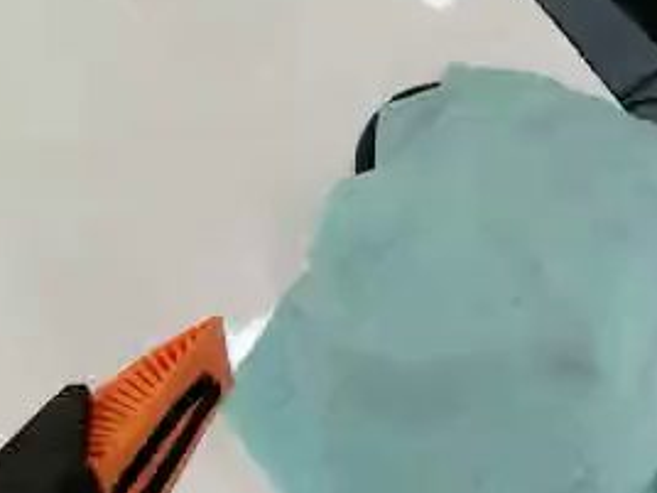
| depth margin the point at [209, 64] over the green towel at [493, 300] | 11 cm. |
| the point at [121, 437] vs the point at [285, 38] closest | The point at [121, 437]. |
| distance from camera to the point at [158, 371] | 16 cm. |
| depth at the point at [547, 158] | 24 cm. |
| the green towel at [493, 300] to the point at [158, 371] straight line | 12 cm. |
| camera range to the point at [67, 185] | 34 cm. |
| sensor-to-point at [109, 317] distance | 32 cm. |
